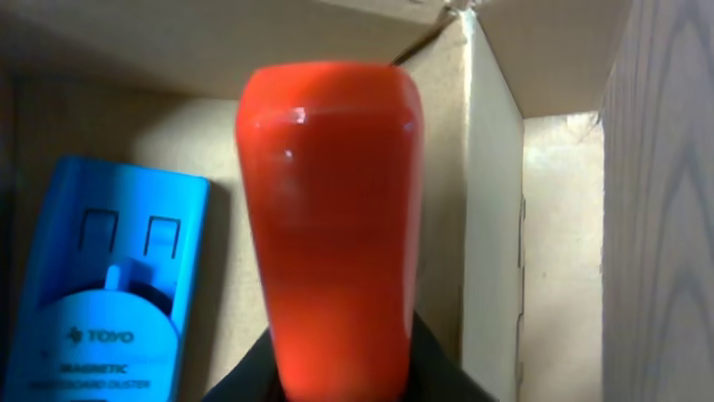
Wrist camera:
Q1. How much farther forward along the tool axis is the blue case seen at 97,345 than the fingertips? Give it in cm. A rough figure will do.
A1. Approximately 2 centimeters

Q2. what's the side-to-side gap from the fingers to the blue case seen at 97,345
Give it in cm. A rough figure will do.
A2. 9 centimeters left

